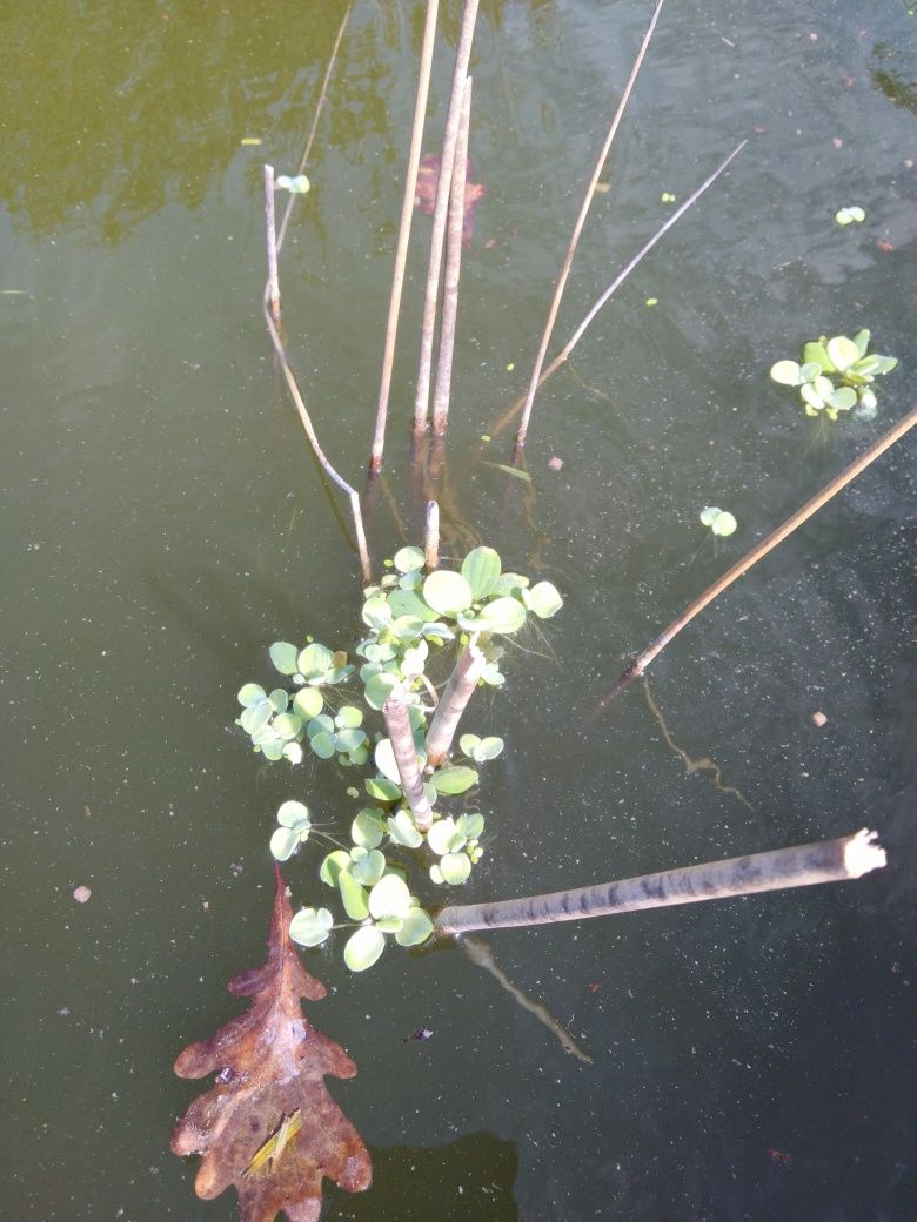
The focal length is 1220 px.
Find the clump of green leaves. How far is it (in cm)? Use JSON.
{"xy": [343, 734], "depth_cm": 60.8}
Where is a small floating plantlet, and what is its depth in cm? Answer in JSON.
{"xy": [835, 375], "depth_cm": 76.8}
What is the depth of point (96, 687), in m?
0.642
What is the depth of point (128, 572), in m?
0.673
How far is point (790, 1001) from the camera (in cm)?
57.6
